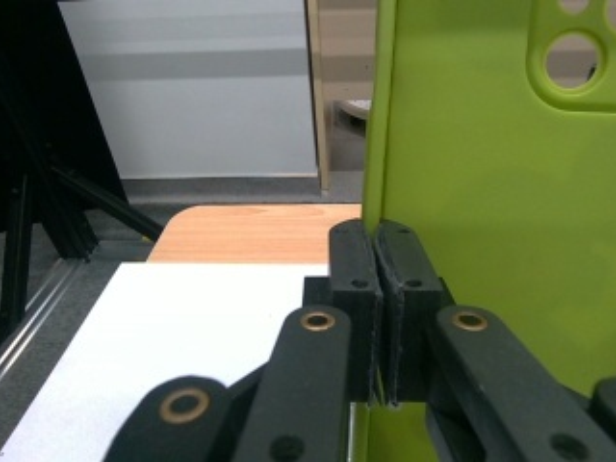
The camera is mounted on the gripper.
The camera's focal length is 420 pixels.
Query: Need to know if pixel (x=584, y=231) is further from the camera than pixel (x=2, y=116).
Result: no
Query: Can you tell how far pixel (x=8, y=158) is from the camera (centimeters)?
Result: 109.6 cm
Query: dist pixel (x=362, y=143) to pixel (x=584, y=231) (centimeters)?
Result: 166.0 cm
Query: Could you check which is nearer to the camera, pixel (x=362, y=143) or pixel (x=605, y=118)?
Result: pixel (x=605, y=118)
Query: What distance separates pixel (x=547, y=108) from the camera (centimeters)?
Result: 11.5 cm
Query: what depth is pixel (x=218, y=243) at
(Unit: centimeters)
Result: 32.8 cm
Query: How far is it from pixel (x=8, y=158) over to pixel (x=218, y=243) (centimeters)?
Result: 105.4 cm
Query: What distance is there between pixel (x=547, y=108) and pixel (x=605, y=118) (centimeters)?
Result: 1.5 cm
